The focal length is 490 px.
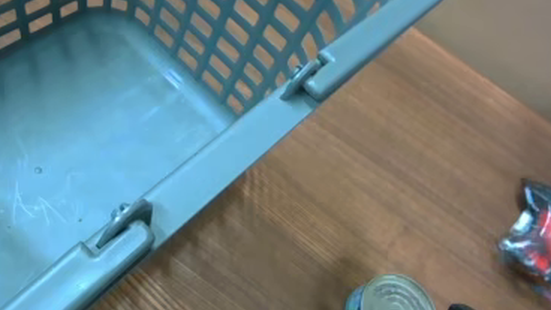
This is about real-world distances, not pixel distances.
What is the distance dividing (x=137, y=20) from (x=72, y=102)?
0.114m

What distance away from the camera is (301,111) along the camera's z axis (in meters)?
0.202

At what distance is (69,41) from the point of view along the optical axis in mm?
461

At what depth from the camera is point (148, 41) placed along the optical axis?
48.8 centimetres

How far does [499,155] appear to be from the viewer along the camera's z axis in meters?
0.640

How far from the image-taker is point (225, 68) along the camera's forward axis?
1.488 feet

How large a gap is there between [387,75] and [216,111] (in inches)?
10.26

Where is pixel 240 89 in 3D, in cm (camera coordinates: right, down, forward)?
(-3.4, -6.1, 45.5)

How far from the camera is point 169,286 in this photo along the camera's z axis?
1.369 ft

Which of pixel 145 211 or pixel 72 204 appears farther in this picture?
pixel 72 204

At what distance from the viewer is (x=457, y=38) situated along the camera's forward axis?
703 mm

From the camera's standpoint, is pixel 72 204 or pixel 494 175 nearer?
pixel 72 204

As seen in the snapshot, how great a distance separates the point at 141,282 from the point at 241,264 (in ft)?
0.311

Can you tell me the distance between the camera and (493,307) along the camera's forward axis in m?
0.527

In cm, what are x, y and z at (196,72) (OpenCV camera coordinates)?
(-7.8, -8.1, 47.4)

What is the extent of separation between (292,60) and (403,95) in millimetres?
279

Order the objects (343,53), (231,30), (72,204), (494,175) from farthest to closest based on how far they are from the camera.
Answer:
(494,175) > (231,30) > (72,204) > (343,53)

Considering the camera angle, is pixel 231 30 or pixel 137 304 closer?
pixel 137 304

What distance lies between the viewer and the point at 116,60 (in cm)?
47.3

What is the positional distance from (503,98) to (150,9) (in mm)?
482

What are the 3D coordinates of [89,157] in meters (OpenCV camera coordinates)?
(-0.167, 0.002, 0.417)

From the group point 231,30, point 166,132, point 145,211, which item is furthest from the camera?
point 166,132

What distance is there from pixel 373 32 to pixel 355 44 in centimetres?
1.4
